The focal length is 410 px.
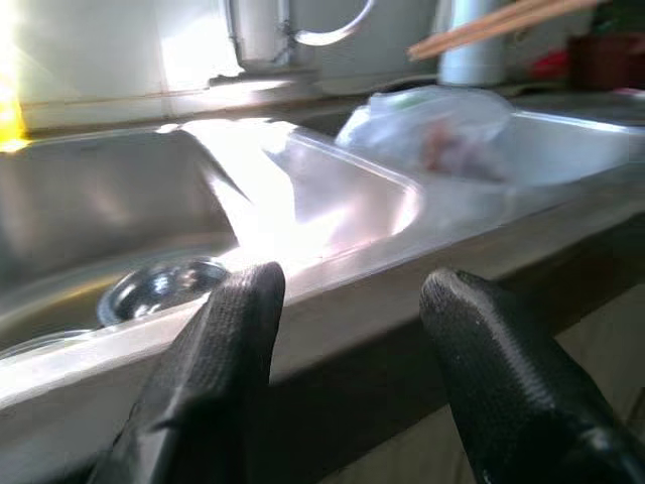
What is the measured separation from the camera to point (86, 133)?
53.8 centimetres

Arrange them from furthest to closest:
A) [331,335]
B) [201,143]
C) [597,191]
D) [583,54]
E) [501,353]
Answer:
[583,54] > [201,143] > [597,191] > [331,335] > [501,353]

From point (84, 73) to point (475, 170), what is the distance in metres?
0.526

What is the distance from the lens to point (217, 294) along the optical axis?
8.1 cm

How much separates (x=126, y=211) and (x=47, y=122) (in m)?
0.154

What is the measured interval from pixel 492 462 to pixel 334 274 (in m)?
0.148

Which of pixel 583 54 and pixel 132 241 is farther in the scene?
pixel 583 54

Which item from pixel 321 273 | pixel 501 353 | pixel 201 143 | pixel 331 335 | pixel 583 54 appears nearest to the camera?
pixel 501 353

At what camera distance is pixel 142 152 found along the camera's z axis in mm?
567

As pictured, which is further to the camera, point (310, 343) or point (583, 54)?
point (583, 54)

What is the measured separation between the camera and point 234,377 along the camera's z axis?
61 millimetres

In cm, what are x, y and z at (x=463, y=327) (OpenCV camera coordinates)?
(2.6, 1.7, 8.0)

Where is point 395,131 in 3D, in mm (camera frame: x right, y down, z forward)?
(68, -109, 418)

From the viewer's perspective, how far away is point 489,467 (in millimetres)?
68

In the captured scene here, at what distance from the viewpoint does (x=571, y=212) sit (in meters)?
0.286

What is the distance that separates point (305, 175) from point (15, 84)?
0.393m

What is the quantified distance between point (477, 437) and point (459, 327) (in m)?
0.020

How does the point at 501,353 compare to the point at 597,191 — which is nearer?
the point at 501,353

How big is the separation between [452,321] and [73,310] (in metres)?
0.546

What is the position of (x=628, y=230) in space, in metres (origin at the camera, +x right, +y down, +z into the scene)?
(0.204, -0.005, 0.279)

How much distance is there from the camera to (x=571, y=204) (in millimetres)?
297

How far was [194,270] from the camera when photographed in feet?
1.770

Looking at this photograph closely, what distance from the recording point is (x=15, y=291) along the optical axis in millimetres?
498
